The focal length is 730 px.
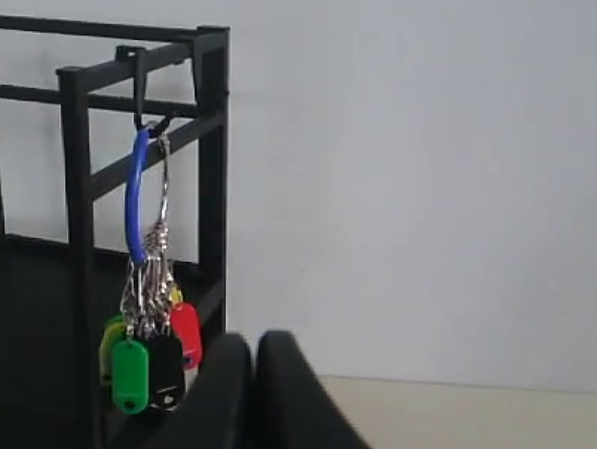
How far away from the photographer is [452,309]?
2.558ft

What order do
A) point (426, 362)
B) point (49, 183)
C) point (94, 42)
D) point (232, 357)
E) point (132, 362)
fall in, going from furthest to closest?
point (426, 362) → point (49, 183) → point (94, 42) → point (132, 362) → point (232, 357)

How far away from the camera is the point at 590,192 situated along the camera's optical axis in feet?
2.375

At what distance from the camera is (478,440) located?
2.388 ft

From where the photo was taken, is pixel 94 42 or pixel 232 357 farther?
pixel 94 42

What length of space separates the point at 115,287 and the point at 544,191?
0.417 m

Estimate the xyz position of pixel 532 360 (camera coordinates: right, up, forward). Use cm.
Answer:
(24.6, -14.3, 79.9)

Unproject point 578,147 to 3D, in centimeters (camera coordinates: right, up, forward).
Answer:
(26.3, 7.3, 70.6)

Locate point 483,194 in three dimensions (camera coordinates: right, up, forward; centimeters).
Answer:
(18.1, 3.0, 72.8)

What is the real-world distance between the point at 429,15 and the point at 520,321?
1.090 ft

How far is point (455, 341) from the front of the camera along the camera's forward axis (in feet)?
2.603

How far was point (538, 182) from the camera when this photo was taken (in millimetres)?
721

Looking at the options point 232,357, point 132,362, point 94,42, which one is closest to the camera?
point 232,357

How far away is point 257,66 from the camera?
2.241 ft

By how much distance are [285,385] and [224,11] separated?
609mm

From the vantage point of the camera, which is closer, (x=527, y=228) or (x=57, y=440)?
(x=57, y=440)

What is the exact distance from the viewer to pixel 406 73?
68.3cm

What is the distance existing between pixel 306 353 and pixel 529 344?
0.766 ft

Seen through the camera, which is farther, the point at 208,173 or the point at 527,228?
the point at 527,228

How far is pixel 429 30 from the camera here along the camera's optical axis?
0.665m

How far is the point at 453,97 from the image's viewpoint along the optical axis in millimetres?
691

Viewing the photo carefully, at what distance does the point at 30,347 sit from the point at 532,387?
0.538 m

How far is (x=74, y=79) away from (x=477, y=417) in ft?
1.858
